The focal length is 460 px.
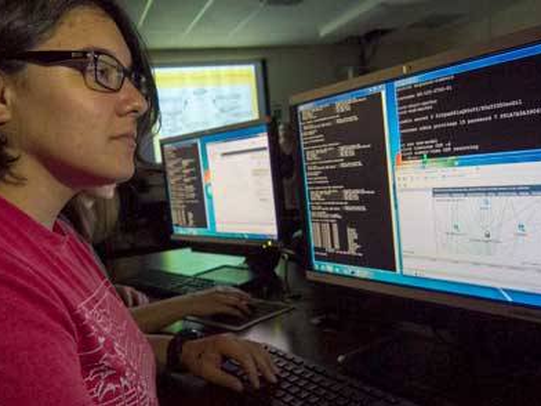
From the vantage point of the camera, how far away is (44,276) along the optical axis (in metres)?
0.47

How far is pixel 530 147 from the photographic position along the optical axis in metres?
0.61

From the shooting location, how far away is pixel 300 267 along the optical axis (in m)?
1.49

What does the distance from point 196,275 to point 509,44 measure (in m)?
1.04

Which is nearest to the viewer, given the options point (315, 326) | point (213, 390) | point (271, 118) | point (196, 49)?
point (213, 390)

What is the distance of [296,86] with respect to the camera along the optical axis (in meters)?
6.26

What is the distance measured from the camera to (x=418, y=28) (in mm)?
6048

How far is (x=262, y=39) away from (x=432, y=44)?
2.66m

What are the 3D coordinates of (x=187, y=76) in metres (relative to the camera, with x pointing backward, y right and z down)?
(-5.56, -1.04, -1.56)

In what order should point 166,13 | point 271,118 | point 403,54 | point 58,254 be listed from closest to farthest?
1. point 58,254
2. point 271,118
3. point 166,13
4. point 403,54

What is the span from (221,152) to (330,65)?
556 centimetres

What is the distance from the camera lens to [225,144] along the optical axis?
128 centimetres

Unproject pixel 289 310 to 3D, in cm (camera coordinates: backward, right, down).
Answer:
(-106, 4, 25)

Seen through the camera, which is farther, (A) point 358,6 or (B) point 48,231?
(A) point 358,6

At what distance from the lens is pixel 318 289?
47.1 inches

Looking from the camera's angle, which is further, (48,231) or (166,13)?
(166,13)

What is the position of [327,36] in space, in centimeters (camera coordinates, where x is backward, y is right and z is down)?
(-574, 69, -205)

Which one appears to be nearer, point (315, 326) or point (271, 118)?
point (315, 326)

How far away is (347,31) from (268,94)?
1.25 m

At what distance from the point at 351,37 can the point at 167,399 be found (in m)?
6.27

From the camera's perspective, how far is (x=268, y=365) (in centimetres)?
72

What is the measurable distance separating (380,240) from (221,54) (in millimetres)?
5411

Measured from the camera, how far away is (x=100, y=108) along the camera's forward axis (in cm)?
59
